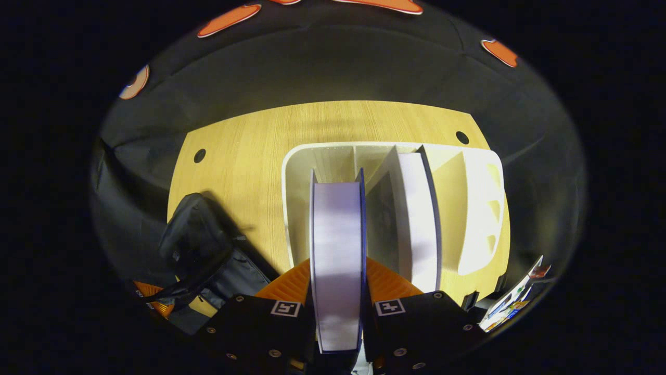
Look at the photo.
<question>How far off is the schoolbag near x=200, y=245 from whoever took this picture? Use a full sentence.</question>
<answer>The estimated depth of the schoolbag near x=200, y=245 from the camera is 27.6cm.</answer>
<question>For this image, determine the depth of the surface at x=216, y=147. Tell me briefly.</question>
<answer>The surface at x=216, y=147 sits 43.2cm from the camera.</answer>
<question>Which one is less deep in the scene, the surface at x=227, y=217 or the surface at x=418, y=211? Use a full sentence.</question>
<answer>Between the surface at x=227, y=217 and the surface at x=418, y=211, the one more in the foreground is the surface at x=418, y=211.</answer>
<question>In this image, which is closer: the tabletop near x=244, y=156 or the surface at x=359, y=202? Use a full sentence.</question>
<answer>The tabletop near x=244, y=156 and the surface at x=359, y=202 differ in depth, and the closer of them is the surface at x=359, y=202.</answer>
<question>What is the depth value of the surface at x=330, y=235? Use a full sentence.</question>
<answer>Looking through the camera, the surface at x=330, y=235 is about 11.3cm away.</answer>
